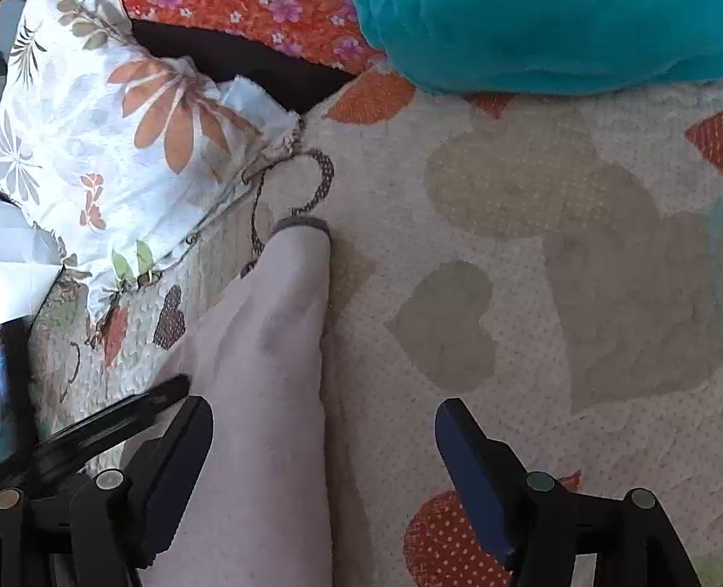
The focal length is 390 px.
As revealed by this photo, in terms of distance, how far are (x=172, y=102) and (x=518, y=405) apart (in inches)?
14.88

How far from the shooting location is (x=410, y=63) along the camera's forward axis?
0.235 metres

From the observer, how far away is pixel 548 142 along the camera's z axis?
19.5cm

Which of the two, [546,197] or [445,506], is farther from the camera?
[546,197]

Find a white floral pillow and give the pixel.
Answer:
(122,119)

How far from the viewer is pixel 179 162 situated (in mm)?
345

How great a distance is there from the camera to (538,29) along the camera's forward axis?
151 millimetres

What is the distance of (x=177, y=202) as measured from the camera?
14.77 inches

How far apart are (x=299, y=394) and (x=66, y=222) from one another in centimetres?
45.6

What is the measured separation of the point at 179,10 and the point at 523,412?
0.449 m

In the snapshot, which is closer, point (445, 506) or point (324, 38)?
point (445, 506)

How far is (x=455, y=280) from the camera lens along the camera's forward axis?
0.205 m

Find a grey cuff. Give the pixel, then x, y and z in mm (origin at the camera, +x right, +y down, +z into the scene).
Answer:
[301, 227], at (-41, -46, 263)

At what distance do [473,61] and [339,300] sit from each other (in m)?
0.172

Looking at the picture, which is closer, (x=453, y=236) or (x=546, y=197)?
(x=546, y=197)

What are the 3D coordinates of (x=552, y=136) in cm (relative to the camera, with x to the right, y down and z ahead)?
(11.5, -9.2, 19.5)

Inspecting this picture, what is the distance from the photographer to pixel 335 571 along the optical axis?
169 mm

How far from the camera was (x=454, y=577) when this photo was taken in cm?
13.9

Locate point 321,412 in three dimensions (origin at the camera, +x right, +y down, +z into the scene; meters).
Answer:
(-0.021, 0.067, 0.207)
